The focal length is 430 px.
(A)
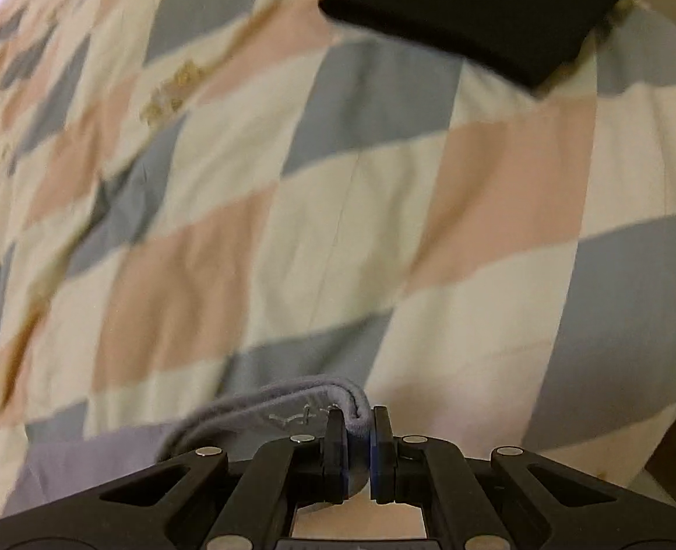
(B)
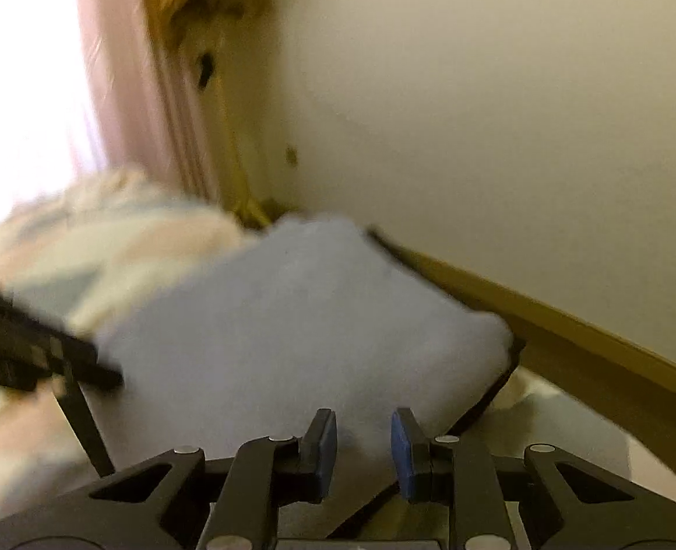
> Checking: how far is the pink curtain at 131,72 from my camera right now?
Approximately 1.521 m.
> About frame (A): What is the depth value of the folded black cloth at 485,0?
Roughly 0.309 m.
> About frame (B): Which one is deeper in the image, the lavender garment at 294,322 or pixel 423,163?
Pixel 423,163 is farther.
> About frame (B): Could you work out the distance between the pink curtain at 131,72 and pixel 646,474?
Best guess: 1.938 m.
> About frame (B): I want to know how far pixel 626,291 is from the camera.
Estimated at 0.925 m.
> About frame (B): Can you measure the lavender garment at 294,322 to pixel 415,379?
Approximately 0.079 m.
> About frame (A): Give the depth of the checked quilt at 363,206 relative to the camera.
Maybe 0.320 m.
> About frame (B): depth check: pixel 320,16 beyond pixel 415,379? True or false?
true
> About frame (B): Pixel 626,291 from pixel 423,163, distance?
Estimated: 0.710 m.
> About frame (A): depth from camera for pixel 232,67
It's roughly 0.403 m from the lens.
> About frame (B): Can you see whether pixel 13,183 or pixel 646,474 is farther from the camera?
Pixel 13,183, by depth.
